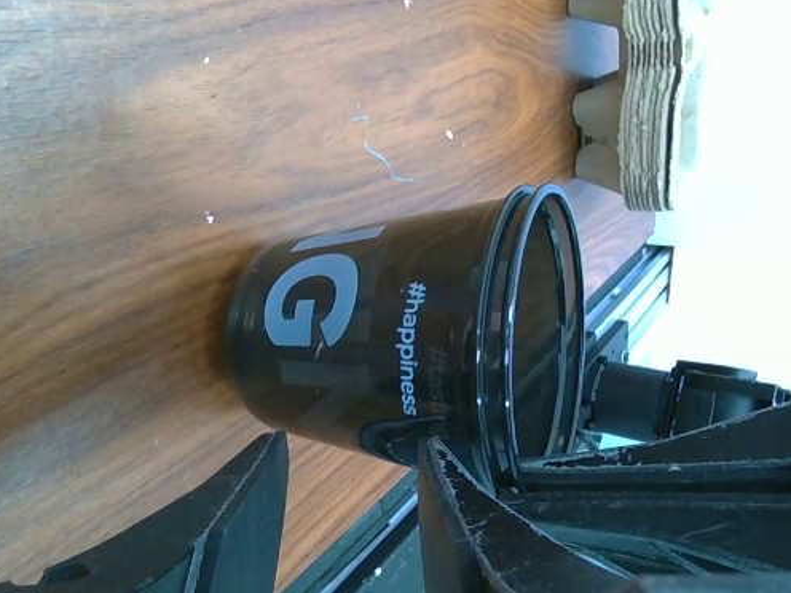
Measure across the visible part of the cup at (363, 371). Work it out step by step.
Actual size ~ 11.5 cm
Edge pixels: (244, 399), (583, 321)
Size in pixels = sqrt((583 - 244)**2 + (399 - 321)**2) = 348 px
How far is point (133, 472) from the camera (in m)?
0.189
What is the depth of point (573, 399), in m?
0.211
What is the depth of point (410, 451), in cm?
16.0
